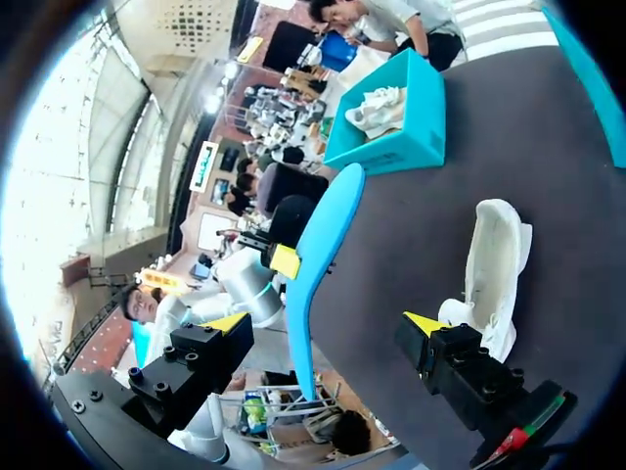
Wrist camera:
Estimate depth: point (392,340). 42.8 centimeters
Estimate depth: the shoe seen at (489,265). 22.7 centimeters
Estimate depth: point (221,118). 547.6 centimeters
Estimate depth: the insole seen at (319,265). 15.5 centimeters
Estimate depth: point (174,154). 508.4 centimeters
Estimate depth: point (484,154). 29.1 centimeters
